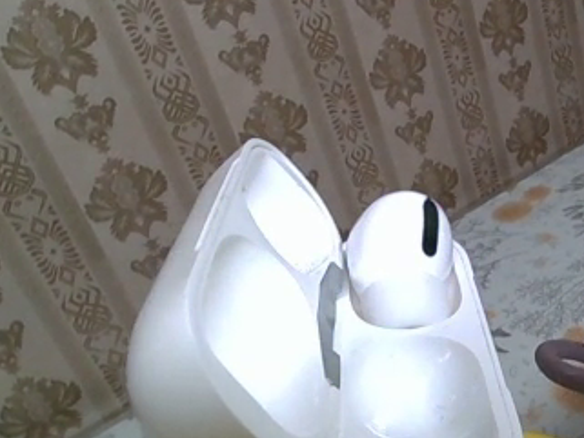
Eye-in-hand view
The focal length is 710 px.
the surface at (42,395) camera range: 639 millimetres
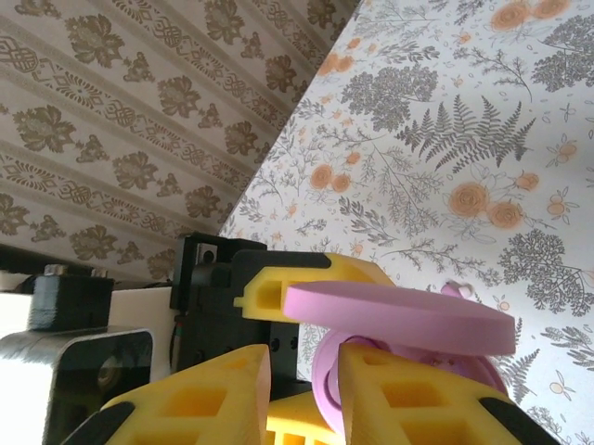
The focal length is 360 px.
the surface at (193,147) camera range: 637 millimetres
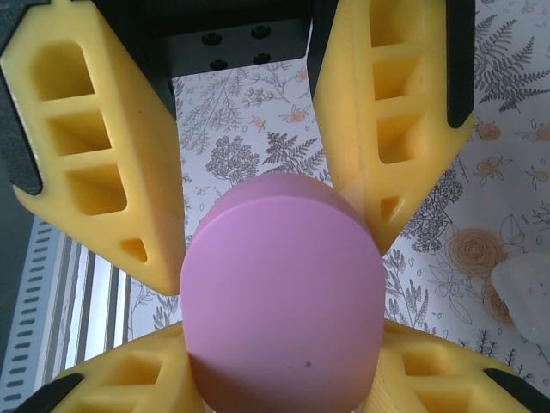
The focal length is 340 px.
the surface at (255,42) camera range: 111 millimetres
